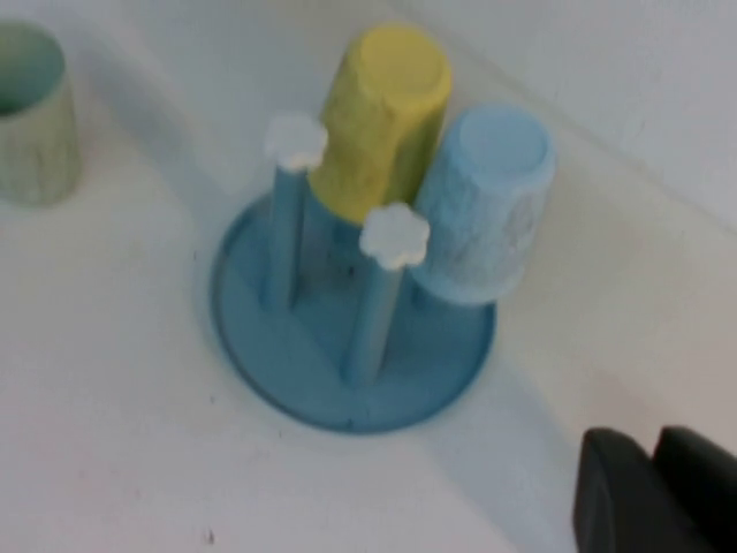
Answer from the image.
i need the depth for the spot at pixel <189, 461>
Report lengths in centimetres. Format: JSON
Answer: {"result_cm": 38.6}
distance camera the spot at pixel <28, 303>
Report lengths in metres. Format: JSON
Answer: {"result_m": 0.423}
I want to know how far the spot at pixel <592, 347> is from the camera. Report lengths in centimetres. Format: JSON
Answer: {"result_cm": 45.4}
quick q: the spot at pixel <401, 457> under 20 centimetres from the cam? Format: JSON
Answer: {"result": false}
